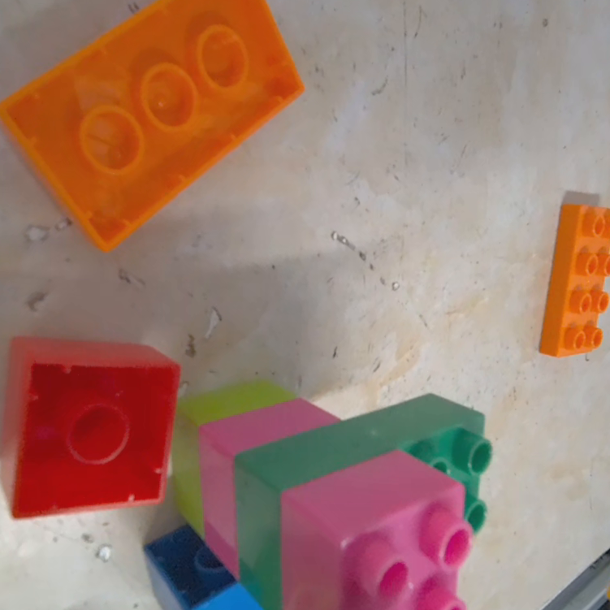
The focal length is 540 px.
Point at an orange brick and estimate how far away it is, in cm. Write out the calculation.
Position in the image: (157, 101)
Endpoints: (46, 182), (277, 28)
Size in the image = sqrt((277 - 46)**2 + (182 - 28)**2) = 278 px
True size ~ 6.2 cm
Depth = focal length * true size / size in the image = 540 * 6.2 / 278 = 12.0 cm
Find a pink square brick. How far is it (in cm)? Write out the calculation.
Position in the image: (378, 537)
Endpoints: (282, 576), (457, 570)
Size in the image = sqrt((457 - 282)**2 + (576 - 570)**2) = 175 px
True size ~ 3.2 cm
Depth = focal length * true size / size in the image = 540 * 3.2 / 175 = 9.9 cm
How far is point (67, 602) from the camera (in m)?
0.14
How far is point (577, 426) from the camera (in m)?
0.29
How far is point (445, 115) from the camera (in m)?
0.18
